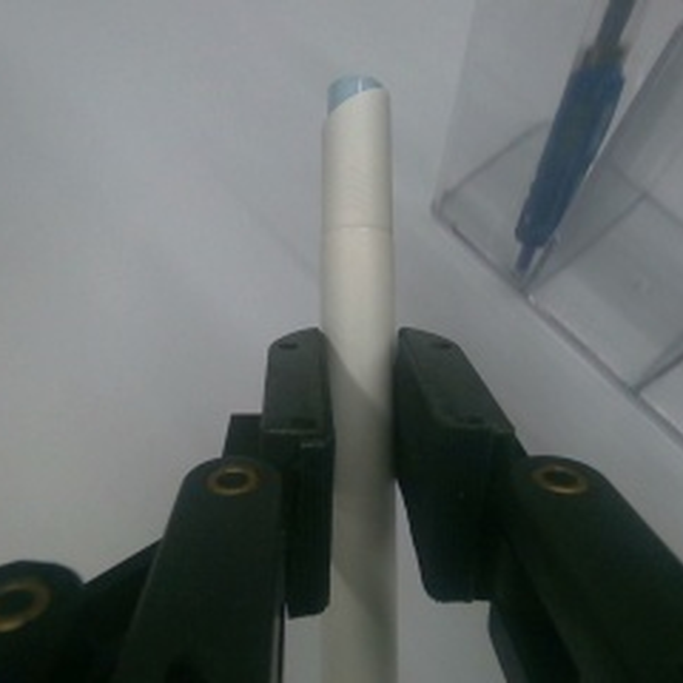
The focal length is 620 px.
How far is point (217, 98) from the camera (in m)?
0.23
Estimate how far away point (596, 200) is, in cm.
14.1
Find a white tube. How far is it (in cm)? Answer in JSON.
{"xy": [357, 194], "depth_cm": 8.8}
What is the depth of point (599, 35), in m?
0.11
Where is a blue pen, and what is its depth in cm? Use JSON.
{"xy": [596, 78], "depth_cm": 12.0}
